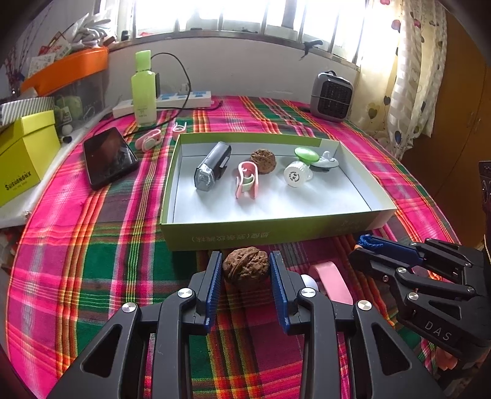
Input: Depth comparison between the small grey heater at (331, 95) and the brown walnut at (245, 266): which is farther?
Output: small grey heater
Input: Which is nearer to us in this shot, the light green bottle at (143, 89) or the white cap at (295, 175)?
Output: white cap
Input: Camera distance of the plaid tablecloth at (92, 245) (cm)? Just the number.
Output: 13.6
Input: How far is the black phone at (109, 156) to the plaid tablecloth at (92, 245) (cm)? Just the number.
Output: 14.4
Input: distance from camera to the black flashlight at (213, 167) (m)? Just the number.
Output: 0.188
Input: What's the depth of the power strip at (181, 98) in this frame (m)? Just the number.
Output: 0.373
